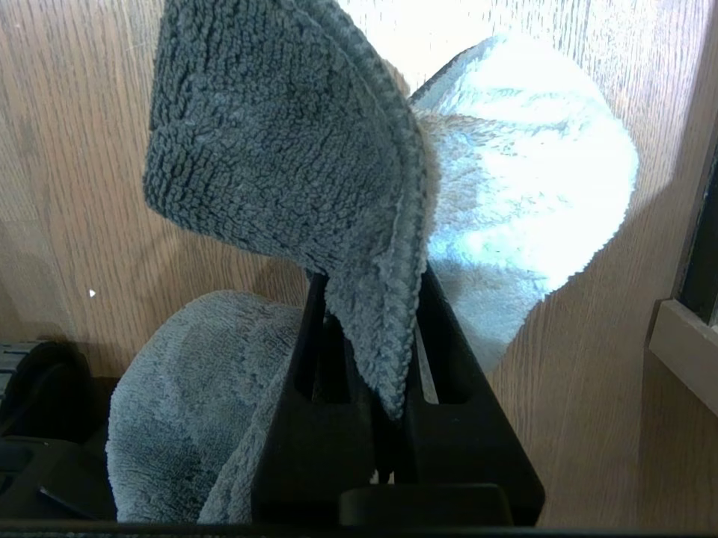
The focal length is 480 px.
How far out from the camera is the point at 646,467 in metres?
0.622

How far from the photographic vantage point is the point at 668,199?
1.551 ft

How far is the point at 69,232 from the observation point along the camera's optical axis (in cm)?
45.5

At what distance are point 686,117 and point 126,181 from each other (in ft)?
1.682

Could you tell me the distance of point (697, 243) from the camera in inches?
18.55

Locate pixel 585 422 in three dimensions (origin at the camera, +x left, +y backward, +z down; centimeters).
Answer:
(-26.5, -58.1, 18.1)

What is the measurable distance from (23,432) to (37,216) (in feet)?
0.662

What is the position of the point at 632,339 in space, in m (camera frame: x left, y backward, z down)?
(-0.293, -0.535, 0.076)

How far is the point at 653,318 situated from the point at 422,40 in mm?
376

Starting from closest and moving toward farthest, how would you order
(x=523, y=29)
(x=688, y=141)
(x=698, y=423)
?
(x=523, y=29)
(x=688, y=141)
(x=698, y=423)

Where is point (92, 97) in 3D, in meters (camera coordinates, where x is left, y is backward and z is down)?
(0.235, -0.406, -0.151)

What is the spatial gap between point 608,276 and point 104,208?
1.646 ft

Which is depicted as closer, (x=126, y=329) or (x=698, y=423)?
(x=126, y=329)

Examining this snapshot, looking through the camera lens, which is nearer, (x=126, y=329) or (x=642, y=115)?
(x=642, y=115)

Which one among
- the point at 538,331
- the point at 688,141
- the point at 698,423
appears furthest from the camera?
the point at 698,423

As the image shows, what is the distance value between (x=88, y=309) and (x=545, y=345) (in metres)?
0.488

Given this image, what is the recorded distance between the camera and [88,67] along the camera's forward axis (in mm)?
397

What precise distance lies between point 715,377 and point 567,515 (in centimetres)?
32.6

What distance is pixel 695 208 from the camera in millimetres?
477

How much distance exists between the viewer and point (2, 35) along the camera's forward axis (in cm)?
38.3

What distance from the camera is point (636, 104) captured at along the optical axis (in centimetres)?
43.3

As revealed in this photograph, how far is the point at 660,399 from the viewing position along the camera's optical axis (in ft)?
1.892
